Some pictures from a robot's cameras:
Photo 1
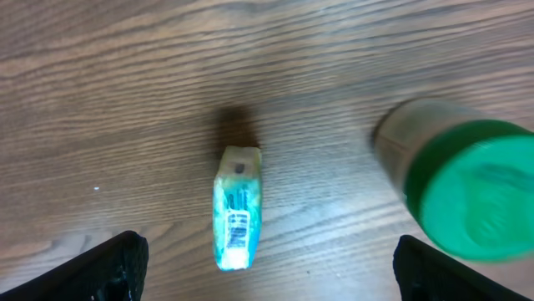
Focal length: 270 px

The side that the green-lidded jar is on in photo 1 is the right.
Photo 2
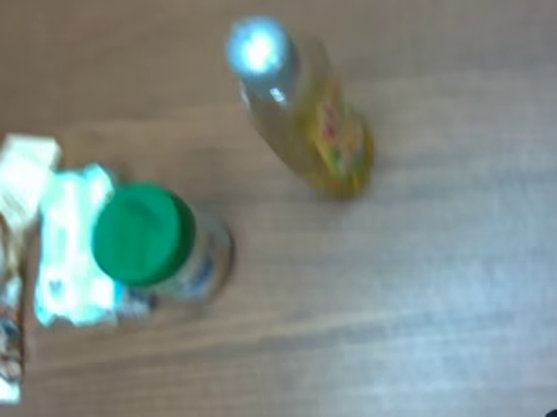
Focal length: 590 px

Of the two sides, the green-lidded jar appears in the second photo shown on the left.
